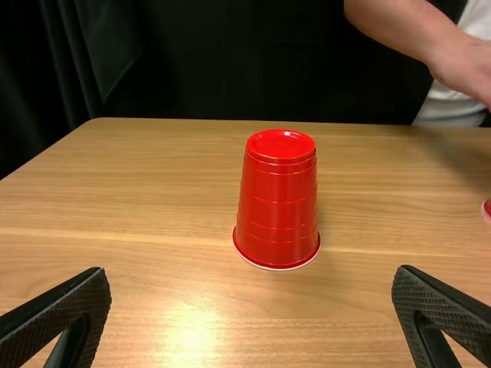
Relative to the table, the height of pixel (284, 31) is 16 cm.
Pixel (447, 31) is 18 cm above the table.
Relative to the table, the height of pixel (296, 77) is 7 cm.
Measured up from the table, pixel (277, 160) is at 11 cm.
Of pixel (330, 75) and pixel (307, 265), pixel (330, 75) is higher.
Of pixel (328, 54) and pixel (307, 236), pixel (307, 236) is lower.
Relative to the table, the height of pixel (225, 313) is 0 cm.
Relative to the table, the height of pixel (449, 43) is 17 cm.
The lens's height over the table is 23 cm.
